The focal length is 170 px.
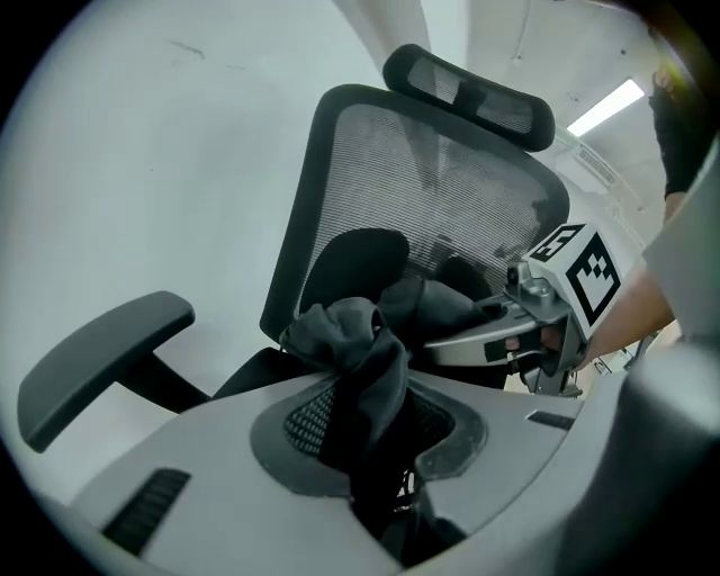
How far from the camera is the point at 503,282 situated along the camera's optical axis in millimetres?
241

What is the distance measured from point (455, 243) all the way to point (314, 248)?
0.748 feet

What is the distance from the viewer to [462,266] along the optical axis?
0.244 m

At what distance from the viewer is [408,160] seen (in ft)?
0.783

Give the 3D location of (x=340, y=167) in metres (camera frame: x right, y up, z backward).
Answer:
(-0.035, 0.207, -0.253)

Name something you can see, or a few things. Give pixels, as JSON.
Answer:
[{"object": "padded armrest", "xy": [101, 361]}]

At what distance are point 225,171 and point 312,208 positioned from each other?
7.62 inches

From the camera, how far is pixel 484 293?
0.783 feet

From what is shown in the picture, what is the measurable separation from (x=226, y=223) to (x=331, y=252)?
0.245m

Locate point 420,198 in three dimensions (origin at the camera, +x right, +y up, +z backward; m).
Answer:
(0.095, 0.143, -0.245)

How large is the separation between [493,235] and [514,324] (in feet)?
0.686

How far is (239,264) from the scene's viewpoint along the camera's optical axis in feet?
1.106

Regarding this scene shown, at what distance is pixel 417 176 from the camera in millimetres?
241

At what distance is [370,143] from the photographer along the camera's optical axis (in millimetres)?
240

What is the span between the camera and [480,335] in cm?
11.0
